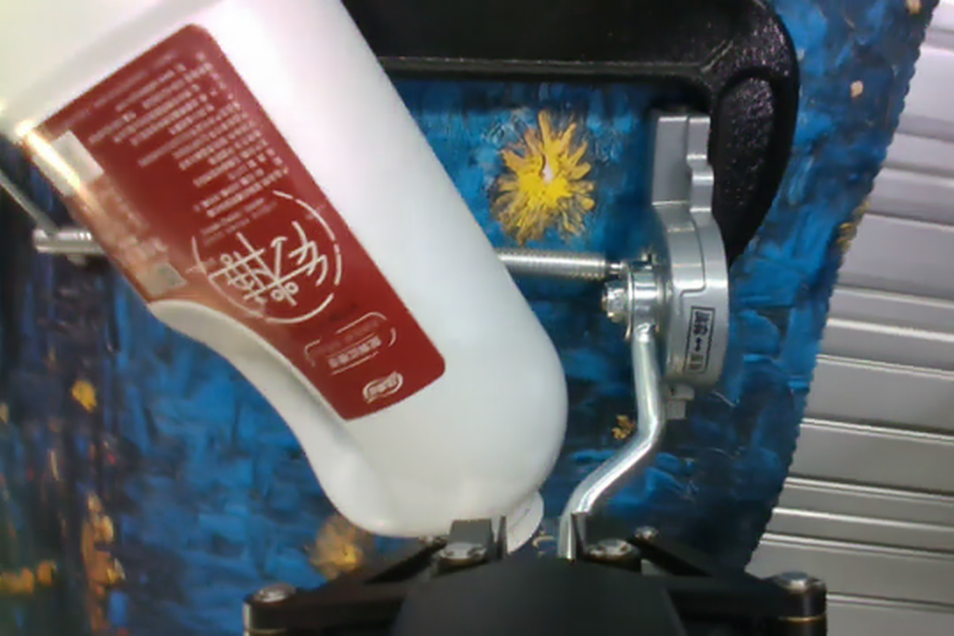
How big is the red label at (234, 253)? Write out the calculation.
True size ≈ 13.1 cm
Endpoints: (109, 78), (353, 418)
Apparent size = √((353 - 109)² + (418 - 78)²) = 418 px
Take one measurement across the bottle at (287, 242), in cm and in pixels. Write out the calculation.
True size ≈ 11.3 cm
Endpoints: (185, 332), (417, 129)
Apparent size = √((417 - 185)² + (332 - 129)²) = 308 px
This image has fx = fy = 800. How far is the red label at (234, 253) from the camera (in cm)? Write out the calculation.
Distance = focal length · true size / apparent size = 800 · 13.1 / 418 = 25.1 cm
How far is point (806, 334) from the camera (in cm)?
39.9
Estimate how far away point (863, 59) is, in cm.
34.5
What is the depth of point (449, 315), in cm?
27.2
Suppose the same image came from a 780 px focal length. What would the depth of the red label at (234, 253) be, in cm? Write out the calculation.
Distance = focal length · true size / apparent size = 780 · 13.1 / 418 = 24.4 cm
